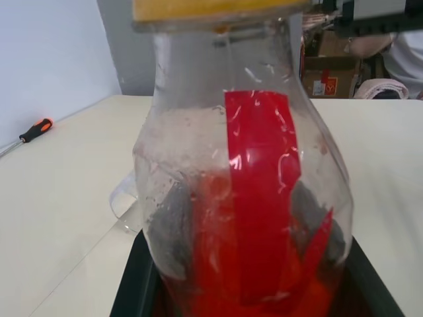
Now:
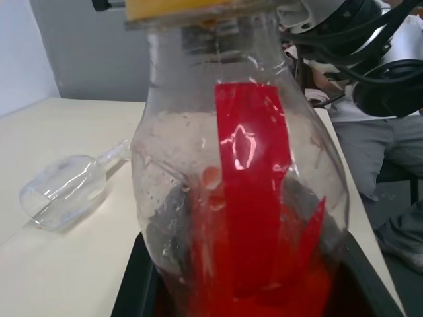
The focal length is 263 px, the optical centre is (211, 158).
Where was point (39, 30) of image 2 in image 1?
[105, 29]
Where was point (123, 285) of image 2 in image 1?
on the gripper
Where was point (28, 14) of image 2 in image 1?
[96, 14]
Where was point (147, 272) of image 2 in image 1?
on the gripper
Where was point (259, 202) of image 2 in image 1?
on the gripper
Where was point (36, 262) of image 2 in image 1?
hidden
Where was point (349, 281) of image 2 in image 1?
on the gripper
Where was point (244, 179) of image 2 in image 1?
on the gripper
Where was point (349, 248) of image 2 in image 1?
on the gripper
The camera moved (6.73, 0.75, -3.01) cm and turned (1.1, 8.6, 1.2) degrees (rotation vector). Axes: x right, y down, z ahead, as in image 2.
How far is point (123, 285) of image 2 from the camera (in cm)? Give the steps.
Match in image 1: it moves with the camera, so can't triangulate
Depth ≈ 6.2 cm
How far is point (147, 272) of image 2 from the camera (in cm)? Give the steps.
Match in image 1: it moves with the camera, so can't triangulate
Depth ≈ 6.6 cm
